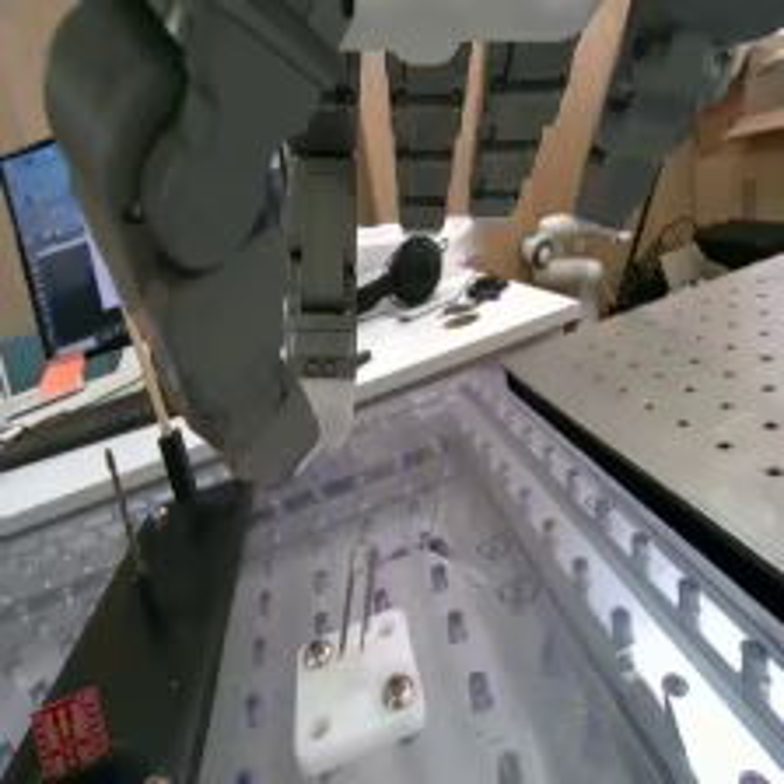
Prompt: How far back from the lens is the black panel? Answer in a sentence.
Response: The camera is 8.2 in from the black panel.

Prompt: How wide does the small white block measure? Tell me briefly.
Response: Best guess: 1.5 in.

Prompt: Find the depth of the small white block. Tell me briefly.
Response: Roughly 5.8 in.

